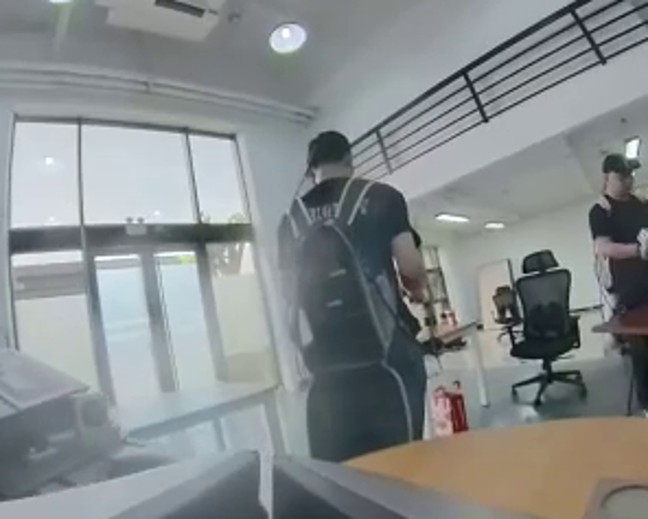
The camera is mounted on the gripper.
Does pixel (417,154) lie beyond 14 m of the camera?
a) No b) Yes
a) No
Does pixel (73,353) lie beyond 3 m of the camera?
a) Yes b) No
a) Yes
Does pixel (410,106) lie beyond 10 m of the camera?
a) No b) Yes
a) No
Does pixel (1,150) lie beyond 2 m of the camera?
a) No b) Yes
b) Yes
Does pixel (463,465) lie beyond 1.8 m of the camera?
a) Yes b) No
b) No
